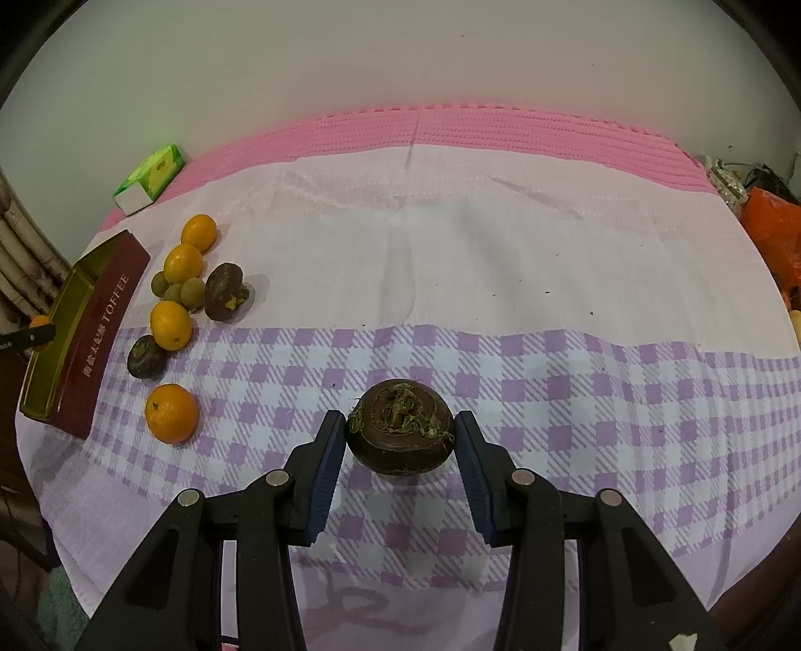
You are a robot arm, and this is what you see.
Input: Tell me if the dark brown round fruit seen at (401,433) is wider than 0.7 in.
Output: yes
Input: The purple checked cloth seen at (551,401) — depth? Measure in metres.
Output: The purple checked cloth seen at (551,401) sits about 0.143 m away.
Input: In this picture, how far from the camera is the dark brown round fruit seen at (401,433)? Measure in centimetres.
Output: About 10.0 cm.
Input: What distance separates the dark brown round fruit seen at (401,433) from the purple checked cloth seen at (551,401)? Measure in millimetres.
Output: Best guess: 89 mm.
